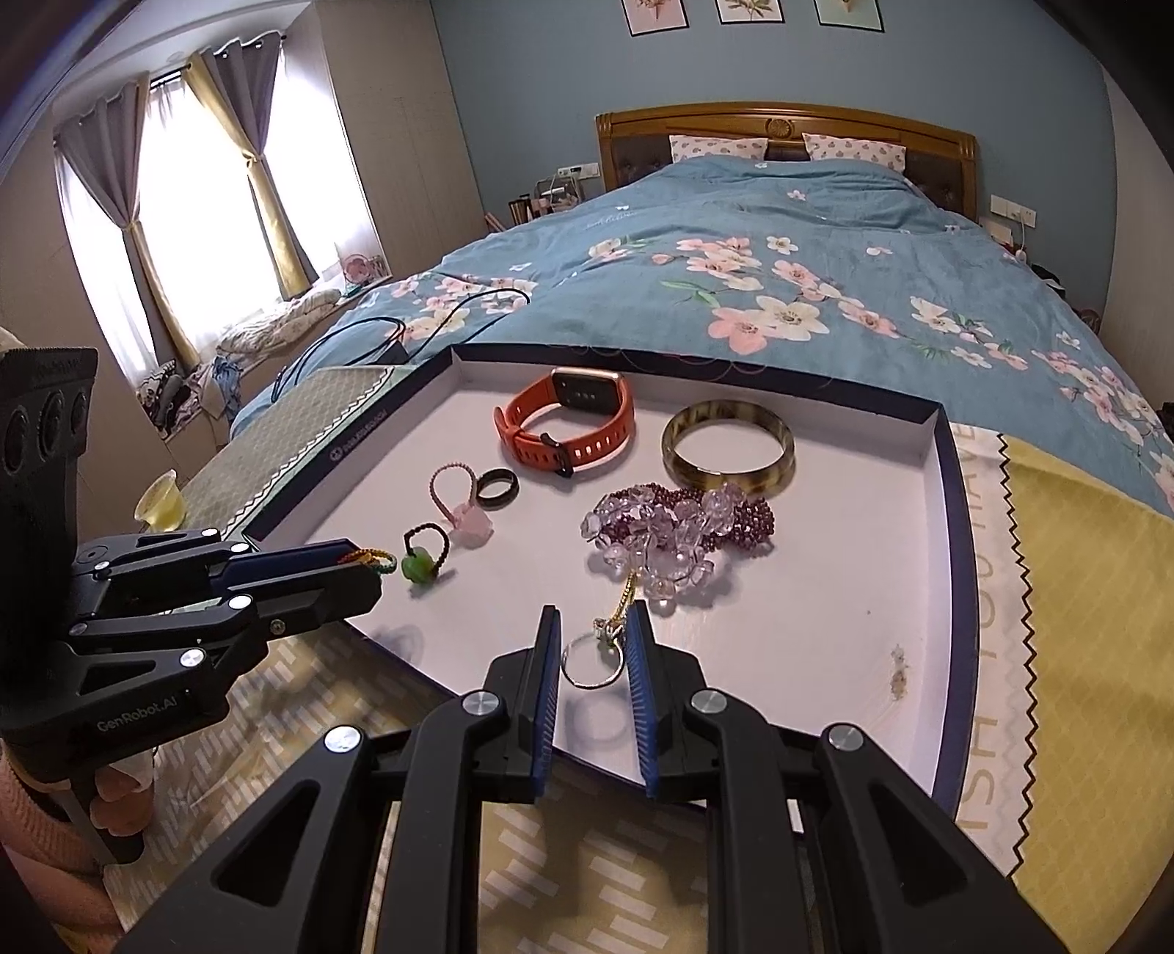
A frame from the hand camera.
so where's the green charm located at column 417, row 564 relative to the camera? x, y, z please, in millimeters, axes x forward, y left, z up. (176, 71, -23)
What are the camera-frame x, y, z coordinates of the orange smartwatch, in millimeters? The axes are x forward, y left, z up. (235, 5, 63)
